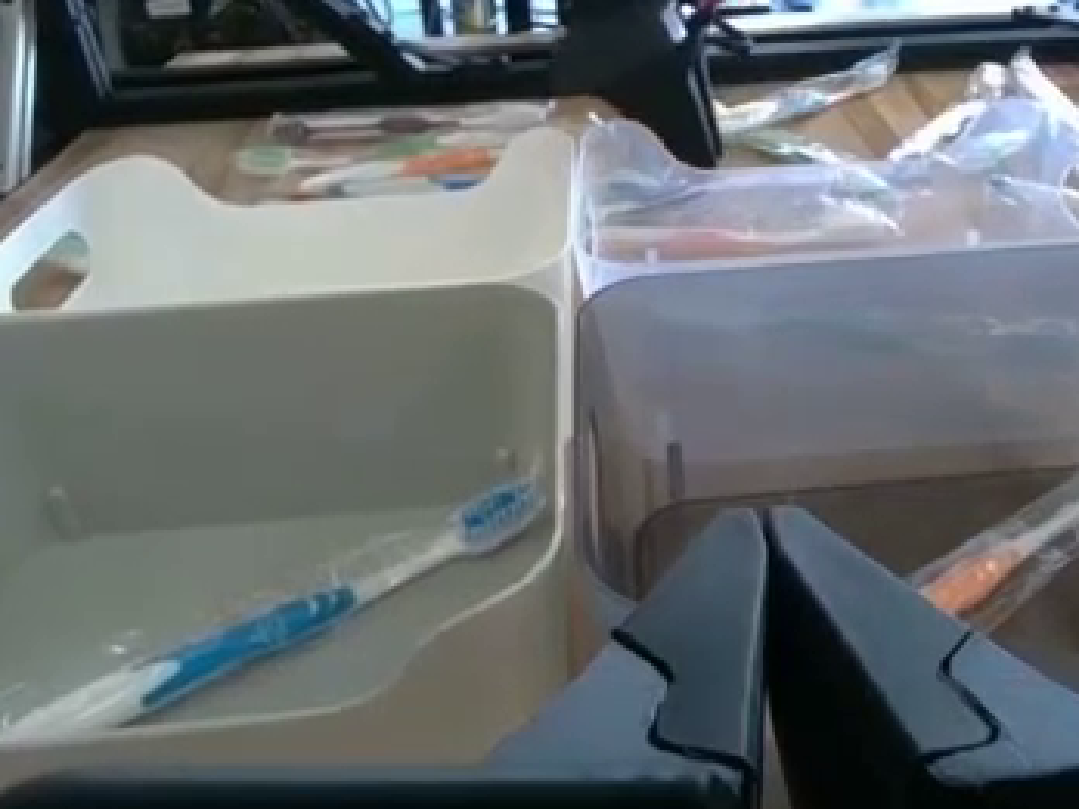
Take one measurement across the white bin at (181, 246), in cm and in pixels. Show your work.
Physical span ≈ 19.9 cm
Edge pixels: (14, 231), (569, 213)
Span in the image = √((569 − 14)² + (231 − 213)²) = 555 px
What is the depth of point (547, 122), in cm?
65.2
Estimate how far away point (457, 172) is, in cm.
58.4
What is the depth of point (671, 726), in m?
0.062
